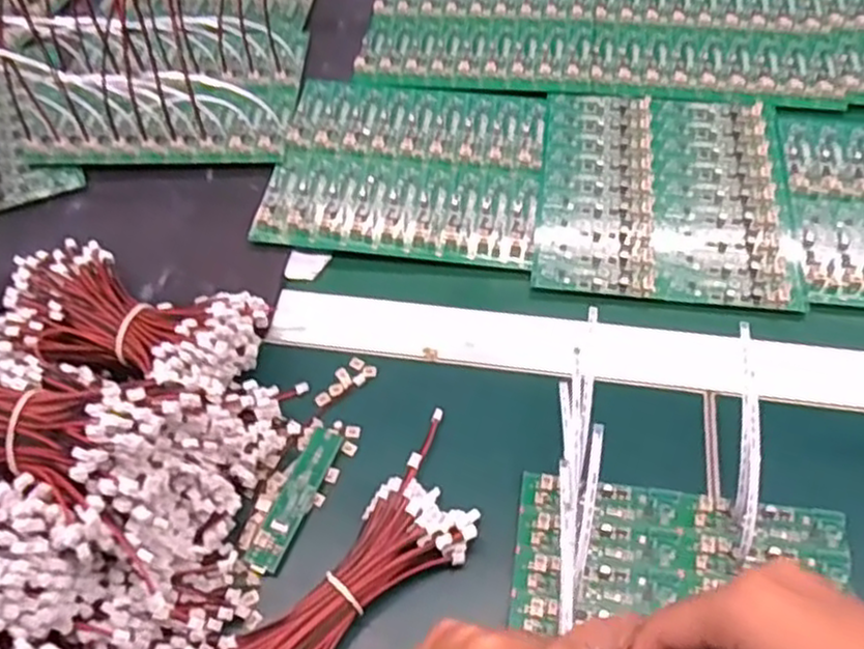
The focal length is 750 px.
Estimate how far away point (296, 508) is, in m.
0.418
